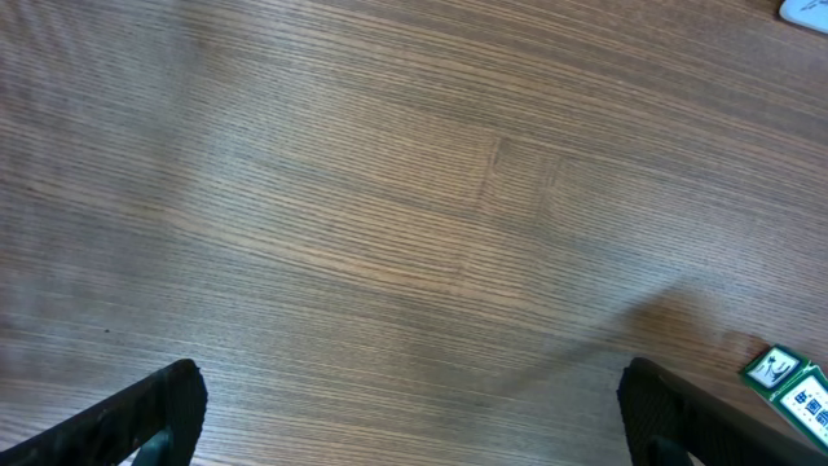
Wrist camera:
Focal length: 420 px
fingertip approach distance the slim green box @ (783, 376)	122 millimeters.
side offset from the jaws to the slim green box @ (783, 376)	228 millimeters right.
